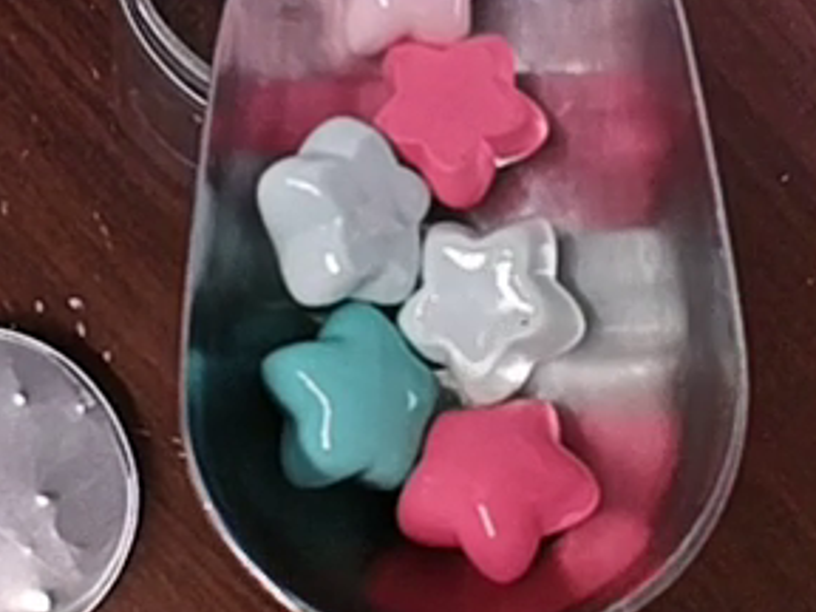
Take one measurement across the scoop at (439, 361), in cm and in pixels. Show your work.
True span ≈ 5.7 cm
Edges: (185, 361), (743, 361)
Span in pixels = 743 − 185 = 558 px
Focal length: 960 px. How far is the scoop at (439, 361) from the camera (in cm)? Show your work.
Distance from the camera = focal length × true span / span in pixels = 960 × 5.7 / 558 = 9.8 cm
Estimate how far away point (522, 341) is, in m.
0.106
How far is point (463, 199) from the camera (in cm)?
11.4
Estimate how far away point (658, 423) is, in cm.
9.9
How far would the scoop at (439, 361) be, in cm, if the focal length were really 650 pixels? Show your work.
Distance from the camera = focal length × true span / span in pixels = 650 × 5.7 / 558 = 6.6 cm
